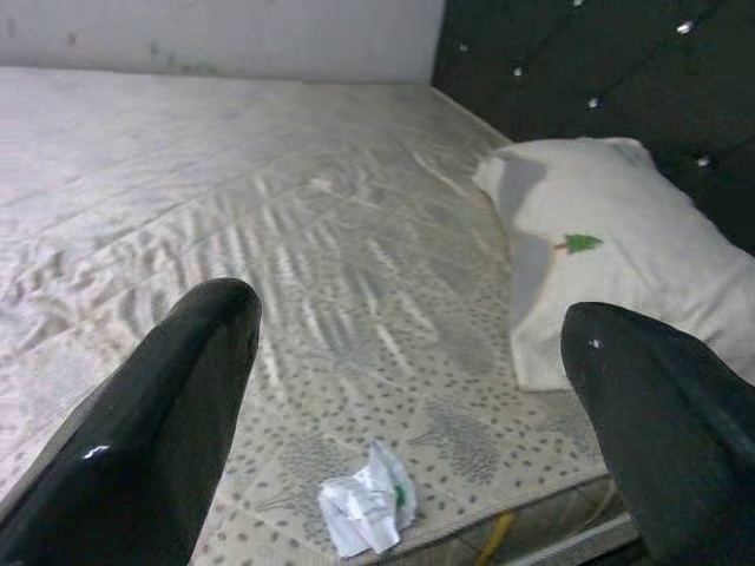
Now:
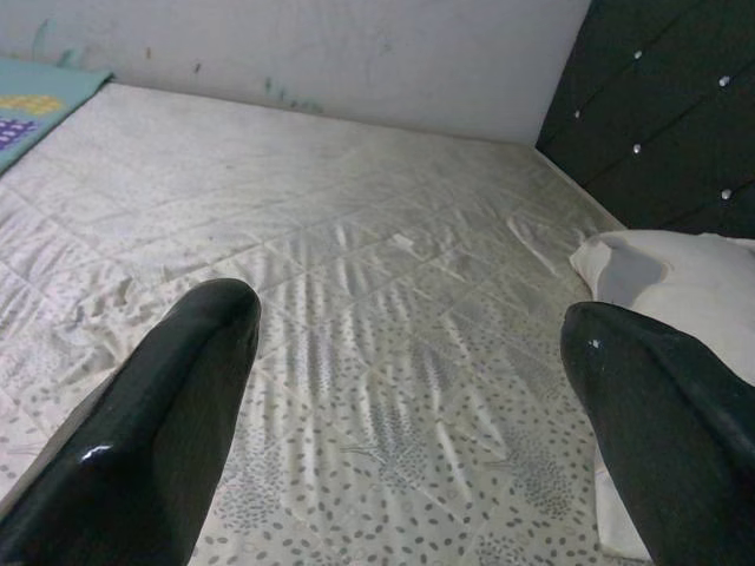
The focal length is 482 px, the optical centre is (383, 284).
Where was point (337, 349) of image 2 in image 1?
[278, 281]
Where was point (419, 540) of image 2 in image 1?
[377, 410]
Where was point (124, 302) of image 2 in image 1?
[62, 273]
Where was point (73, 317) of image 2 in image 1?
[14, 293]
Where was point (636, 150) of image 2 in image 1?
[517, 74]
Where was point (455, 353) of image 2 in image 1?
[383, 268]
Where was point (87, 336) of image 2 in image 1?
[34, 307]
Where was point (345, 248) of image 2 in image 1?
[267, 196]
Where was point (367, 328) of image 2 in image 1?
[302, 259]
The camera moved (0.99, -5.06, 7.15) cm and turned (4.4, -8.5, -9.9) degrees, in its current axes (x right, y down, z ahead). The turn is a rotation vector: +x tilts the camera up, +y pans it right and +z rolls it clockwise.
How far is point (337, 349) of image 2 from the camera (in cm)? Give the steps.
Match in image 1: (278, 281)
Lens distortion: small
Without the rotation = (278, 281) rotated by (-4.4, 8.5, 9.9) degrees = (350, 306)
Parallax in y = 306 - 349 = -43 px
Pixels from centre = 306 - 284 = 22 px
Depth = (focal length * move down - pixels from centre * move ahead) / parallax = (482 * (-5.06) - 22 * 7.15) / (-43) = (-2438.92 - 157.3) / (-43) = -2596.22 / (-43) = 60.4 cm
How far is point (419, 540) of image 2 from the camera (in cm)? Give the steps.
Match in image 1: (377, 410)
Lens distortion: small
Without the rotation = (377, 410) rotated by (-4.4, 8.5, 9.9) degrees = (424, 454)
Parallax in y = 454 - 540 = -86 px
Pixels from centre = 454 - 284 = 170 px
Depth = (focal length * move down - pixels from centre * move ahead) / parallax = (482 * (-5.06) - 170 * 7.15) / (-86) = (-2438.92 - 1215.5) / (-86) = -3654.42 / (-86) = 42.5 cm
